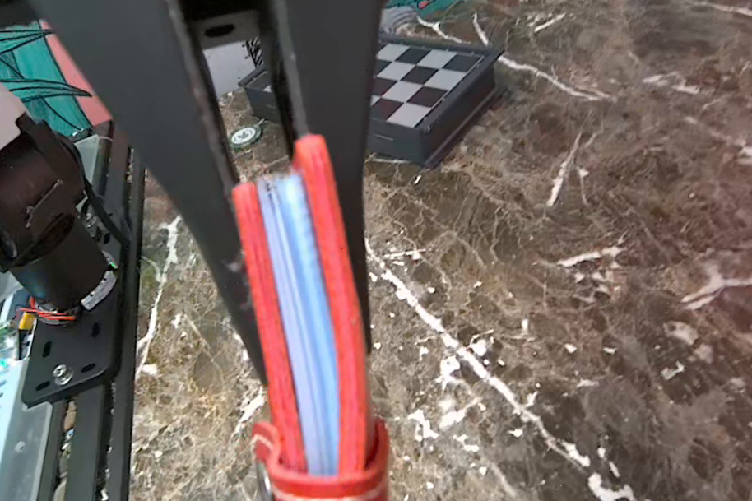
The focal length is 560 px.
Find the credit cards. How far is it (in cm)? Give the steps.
Location: (299, 289)
Opposite edges: (280, 175), (333, 475)
Size in pixels = √((333 - 280)² + (475 - 175)²) = 305 px
Actual size ≈ 3.6 cm
Depth = focal length · actual size / size in pixels = 560 · 3.6 / 305 = 6.6 cm
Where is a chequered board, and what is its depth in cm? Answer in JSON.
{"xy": [431, 84], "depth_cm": 48.7}
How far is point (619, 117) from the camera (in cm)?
44.8
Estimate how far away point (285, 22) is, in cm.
8.8
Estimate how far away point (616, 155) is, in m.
0.418
